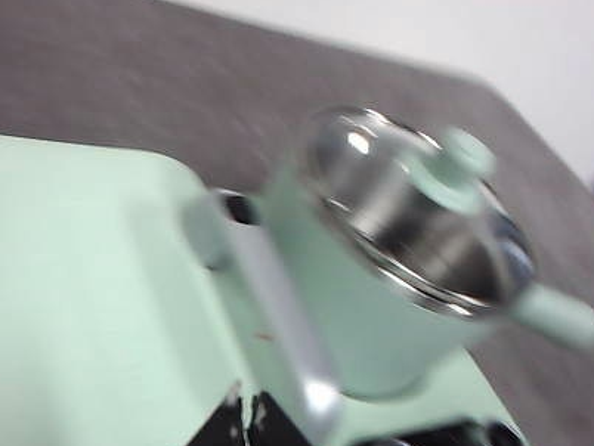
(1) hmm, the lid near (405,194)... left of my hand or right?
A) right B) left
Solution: A) right
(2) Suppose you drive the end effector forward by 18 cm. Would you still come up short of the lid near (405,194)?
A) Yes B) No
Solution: A) Yes
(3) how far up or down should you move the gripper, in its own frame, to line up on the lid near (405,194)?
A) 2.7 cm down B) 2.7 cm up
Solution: A) 2.7 cm down
